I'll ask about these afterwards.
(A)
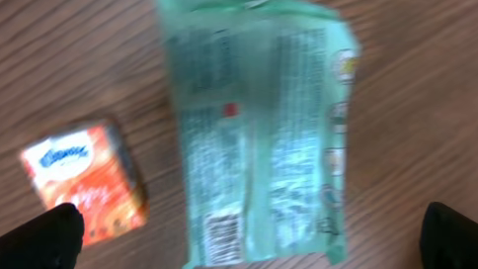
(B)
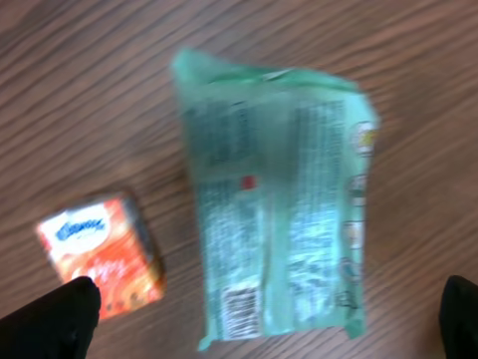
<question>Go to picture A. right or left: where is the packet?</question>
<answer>left</answer>
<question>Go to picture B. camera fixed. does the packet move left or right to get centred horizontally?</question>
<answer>right</answer>
